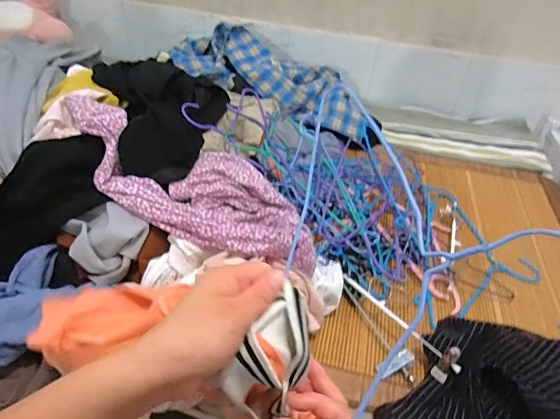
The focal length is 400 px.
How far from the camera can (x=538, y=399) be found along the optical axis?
19.80 inches

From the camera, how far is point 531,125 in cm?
141.5

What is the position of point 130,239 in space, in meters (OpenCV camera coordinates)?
(-0.225, 0.046, 0.599)

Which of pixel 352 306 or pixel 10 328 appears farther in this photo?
pixel 352 306

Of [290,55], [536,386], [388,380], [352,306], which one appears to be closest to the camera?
[536,386]

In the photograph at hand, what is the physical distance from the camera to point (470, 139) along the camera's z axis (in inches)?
51.76

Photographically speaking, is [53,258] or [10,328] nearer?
[10,328]

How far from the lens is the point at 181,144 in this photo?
0.70 m

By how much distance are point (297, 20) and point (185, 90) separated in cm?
73.4

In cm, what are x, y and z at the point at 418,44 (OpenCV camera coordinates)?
(46.6, -55.4, 134.1)

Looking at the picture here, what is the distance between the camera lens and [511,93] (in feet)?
4.56

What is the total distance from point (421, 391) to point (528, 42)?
1.26 m

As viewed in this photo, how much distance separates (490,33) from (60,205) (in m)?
1.36

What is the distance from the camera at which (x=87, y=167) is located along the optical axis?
634 mm

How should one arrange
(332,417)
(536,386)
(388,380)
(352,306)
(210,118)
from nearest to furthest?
(332,417), (536,386), (388,380), (352,306), (210,118)

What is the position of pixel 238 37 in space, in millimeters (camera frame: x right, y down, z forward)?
(-131, -542, 1258)

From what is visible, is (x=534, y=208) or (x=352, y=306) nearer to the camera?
(x=352, y=306)

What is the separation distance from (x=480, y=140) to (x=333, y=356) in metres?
1.00

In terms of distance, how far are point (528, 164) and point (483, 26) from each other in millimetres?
481

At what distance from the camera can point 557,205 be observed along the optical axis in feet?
3.50

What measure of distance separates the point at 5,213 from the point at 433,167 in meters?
1.03

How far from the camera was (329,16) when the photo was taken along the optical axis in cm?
133.2

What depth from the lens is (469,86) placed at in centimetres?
138.9
